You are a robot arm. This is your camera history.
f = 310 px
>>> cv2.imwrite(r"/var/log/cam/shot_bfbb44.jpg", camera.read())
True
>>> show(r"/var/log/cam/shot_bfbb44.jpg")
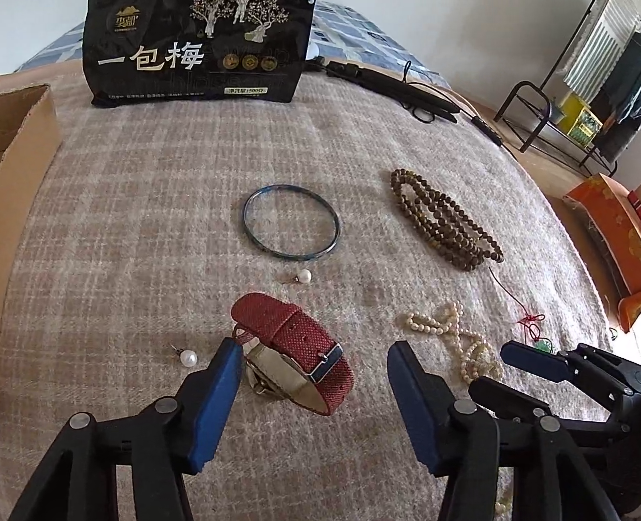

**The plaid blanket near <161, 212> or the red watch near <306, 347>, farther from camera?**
the plaid blanket

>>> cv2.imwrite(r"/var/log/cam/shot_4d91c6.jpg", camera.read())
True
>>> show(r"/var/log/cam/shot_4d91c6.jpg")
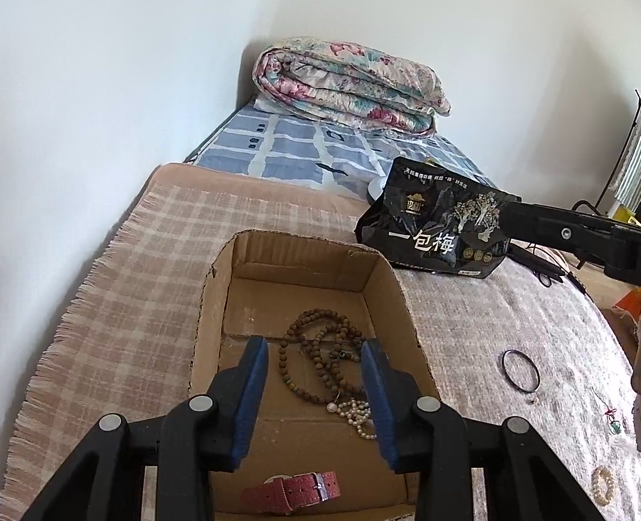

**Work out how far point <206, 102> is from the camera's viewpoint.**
approx. 64.3 centimeters

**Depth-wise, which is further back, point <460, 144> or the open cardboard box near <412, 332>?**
point <460, 144>

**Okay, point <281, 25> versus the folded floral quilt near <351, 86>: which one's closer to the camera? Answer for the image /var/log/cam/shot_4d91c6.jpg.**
the folded floral quilt near <351, 86>

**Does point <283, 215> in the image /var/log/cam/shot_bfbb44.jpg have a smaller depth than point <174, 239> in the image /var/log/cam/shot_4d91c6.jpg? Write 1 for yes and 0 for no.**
1

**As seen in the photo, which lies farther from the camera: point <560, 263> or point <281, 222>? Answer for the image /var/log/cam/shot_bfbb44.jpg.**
point <560, 263>

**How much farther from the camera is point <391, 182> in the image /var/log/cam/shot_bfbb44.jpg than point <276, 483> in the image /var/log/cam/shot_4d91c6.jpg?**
13.2 centimeters

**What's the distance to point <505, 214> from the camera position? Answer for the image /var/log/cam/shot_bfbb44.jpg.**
approx. 30.8 centimeters

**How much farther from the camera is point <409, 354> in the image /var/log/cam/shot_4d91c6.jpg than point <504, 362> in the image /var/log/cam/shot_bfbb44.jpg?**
5.4 centimeters

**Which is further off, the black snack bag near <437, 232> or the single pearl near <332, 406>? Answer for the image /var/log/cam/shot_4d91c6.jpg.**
the black snack bag

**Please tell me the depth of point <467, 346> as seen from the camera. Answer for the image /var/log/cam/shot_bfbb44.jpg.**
approx. 19.7 centimeters

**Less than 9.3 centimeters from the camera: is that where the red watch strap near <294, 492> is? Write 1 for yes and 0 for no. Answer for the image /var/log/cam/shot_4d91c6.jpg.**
0

